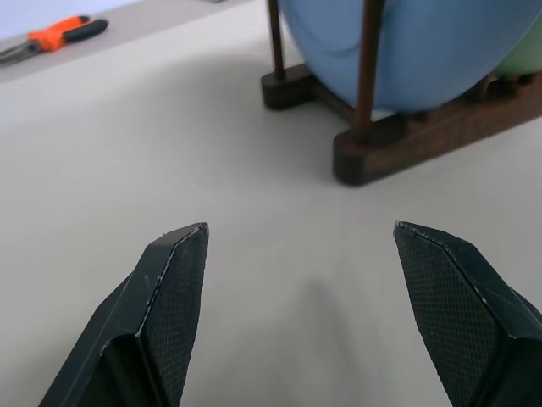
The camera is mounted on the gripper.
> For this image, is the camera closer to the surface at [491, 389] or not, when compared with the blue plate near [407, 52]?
yep
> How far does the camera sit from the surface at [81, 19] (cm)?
about 43.0 centimeters
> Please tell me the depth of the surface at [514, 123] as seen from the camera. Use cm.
about 18.1 centimeters
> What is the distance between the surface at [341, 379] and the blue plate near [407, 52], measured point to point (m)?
about 0.116 meters
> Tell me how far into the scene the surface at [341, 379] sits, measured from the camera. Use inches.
about 3.8 inches
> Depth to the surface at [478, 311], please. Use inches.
about 2.5 inches
